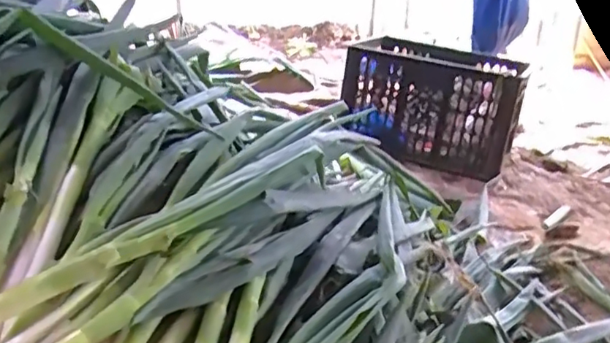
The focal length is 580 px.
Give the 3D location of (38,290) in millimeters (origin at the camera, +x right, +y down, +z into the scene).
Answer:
(-252, 113, 548)

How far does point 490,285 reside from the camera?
1.011 metres

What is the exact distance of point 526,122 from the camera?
2.031 metres

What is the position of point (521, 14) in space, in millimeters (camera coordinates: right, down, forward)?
(707, -514, 1889)

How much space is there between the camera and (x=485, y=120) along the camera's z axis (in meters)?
1.489

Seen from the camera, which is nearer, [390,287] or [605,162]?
[390,287]

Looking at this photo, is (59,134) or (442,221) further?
(442,221)

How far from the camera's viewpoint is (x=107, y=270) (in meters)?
0.584

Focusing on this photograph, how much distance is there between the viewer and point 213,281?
0.656 metres

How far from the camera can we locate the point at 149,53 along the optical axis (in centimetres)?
98.1

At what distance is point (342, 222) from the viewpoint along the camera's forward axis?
0.839 meters

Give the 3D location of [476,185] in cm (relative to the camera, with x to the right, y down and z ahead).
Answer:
(43.8, 3.6, 147.9)

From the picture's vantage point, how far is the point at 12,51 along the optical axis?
2.503 feet

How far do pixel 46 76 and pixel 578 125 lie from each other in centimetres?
180.5

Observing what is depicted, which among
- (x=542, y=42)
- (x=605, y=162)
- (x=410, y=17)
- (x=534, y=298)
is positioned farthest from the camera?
(x=542, y=42)

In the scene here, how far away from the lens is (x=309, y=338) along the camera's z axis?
638mm

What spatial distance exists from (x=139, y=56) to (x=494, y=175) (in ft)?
3.169

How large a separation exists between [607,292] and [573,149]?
0.852 metres

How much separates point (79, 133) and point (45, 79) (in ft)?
0.276

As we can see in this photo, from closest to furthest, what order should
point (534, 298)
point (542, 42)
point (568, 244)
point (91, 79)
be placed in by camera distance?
point (91, 79), point (534, 298), point (568, 244), point (542, 42)

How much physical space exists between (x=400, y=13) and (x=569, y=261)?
5.023 feet

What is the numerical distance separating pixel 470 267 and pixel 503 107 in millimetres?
587
